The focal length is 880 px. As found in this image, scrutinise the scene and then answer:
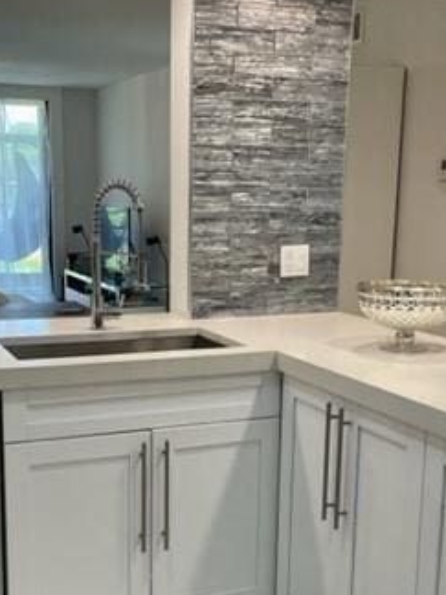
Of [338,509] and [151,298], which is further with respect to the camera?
[151,298]

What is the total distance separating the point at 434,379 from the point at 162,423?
709 millimetres

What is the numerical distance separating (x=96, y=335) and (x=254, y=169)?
29.8 inches

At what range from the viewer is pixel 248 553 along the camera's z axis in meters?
2.43

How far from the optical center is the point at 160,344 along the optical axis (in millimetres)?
2732

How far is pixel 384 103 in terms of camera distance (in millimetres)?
4353

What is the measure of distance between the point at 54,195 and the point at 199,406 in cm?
735

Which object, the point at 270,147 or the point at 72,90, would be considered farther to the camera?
the point at 72,90

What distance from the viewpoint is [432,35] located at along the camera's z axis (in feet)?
13.8

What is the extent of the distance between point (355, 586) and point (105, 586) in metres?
0.67

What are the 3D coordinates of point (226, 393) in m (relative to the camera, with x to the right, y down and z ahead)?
(0.01, 0.26, 2.35)

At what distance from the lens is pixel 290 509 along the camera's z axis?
2.36 m

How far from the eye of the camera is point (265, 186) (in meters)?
2.93

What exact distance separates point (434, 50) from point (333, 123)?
4.68ft

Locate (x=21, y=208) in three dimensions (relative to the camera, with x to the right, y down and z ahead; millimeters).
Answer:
(-2095, -912, 9192)

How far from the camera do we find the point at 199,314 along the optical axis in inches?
113

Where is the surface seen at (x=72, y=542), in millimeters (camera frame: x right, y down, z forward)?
(-389, 631, 2202)

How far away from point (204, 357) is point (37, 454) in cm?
50

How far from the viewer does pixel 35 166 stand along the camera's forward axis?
30.5 feet

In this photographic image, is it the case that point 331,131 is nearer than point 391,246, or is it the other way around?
point 331,131

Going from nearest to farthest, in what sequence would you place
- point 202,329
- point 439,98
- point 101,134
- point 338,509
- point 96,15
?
point 338,509
point 202,329
point 439,98
point 96,15
point 101,134

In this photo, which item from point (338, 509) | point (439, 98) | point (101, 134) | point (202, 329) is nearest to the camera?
point (338, 509)

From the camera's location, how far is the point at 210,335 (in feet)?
8.73
